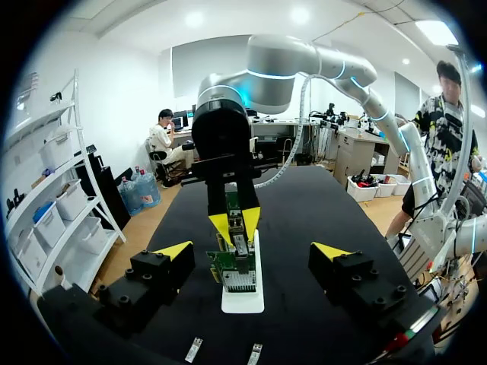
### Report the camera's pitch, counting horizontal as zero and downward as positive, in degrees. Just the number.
28

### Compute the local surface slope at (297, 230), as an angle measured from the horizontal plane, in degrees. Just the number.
0

